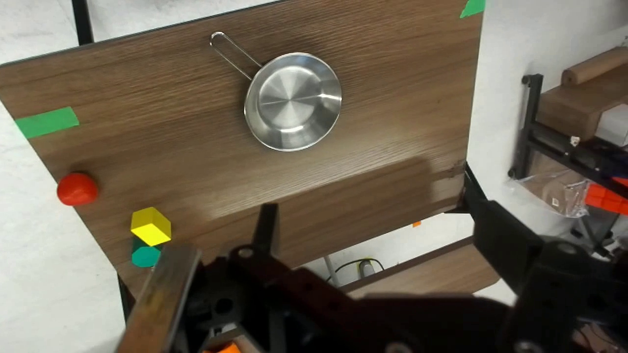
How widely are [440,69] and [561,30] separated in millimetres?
1206

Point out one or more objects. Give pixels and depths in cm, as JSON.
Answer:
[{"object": "red ball", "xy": [77, 189], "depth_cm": 43.2}]

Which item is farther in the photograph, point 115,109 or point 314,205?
point 314,205

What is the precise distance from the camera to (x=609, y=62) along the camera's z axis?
1468 mm

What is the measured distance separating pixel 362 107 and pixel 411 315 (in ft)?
1.54

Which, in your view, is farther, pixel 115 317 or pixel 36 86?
pixel 115 317

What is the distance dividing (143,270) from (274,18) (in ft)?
1.36

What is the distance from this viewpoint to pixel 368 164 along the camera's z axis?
0.59 meters

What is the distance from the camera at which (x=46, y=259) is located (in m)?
1.23

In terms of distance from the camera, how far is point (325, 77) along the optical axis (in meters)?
0.49

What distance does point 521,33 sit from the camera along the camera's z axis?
1341 mm

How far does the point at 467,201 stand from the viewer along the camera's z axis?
684 millimetres

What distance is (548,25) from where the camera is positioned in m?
1.36

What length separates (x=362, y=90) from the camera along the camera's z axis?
1.710 ft

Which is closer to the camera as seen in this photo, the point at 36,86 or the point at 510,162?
the point at 36,86

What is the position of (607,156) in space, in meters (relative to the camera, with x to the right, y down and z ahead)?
(1.020, -0.070, 1.248)

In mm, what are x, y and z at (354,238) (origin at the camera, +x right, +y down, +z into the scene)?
(75, 113, 656)

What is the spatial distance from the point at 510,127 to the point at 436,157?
1.14 metres
